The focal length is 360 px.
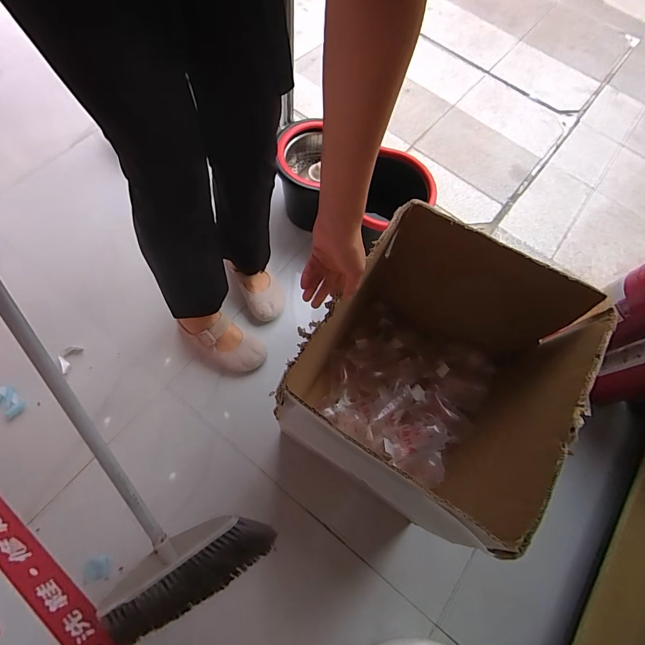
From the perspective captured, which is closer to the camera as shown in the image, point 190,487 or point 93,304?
point 190,487

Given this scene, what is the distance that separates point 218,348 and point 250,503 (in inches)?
14.12

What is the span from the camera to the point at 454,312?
0.943 m

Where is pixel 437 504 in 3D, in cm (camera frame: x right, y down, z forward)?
(14.6, 23.1, 45.7)

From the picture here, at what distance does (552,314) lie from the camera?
0.689 meters

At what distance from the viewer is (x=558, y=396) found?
22.32 inches

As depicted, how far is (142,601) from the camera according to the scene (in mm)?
549

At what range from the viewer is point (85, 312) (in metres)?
0.948

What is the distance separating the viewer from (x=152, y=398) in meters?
0.877

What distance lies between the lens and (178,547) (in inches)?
21.95

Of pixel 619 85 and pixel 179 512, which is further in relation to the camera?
pixel 619 85

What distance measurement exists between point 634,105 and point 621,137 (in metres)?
0.166

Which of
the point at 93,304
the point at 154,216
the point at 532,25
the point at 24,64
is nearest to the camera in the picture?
the point at 154,216

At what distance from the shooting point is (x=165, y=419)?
0.861 meters

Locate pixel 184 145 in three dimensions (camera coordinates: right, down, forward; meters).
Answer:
(-0.204, -0.262, 0.533)

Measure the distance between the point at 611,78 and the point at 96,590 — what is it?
2339 mm

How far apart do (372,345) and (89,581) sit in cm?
78.1

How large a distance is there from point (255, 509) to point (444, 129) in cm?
133.1

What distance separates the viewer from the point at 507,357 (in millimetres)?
780

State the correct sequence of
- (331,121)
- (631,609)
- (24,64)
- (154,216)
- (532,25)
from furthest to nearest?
(532,25) → (24,64) → (631,609) → (154,216) → (331,121)

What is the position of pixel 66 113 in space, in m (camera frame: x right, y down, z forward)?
(-1.076, -0.879, 1.518)

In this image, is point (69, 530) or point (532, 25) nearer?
point (69, 530)
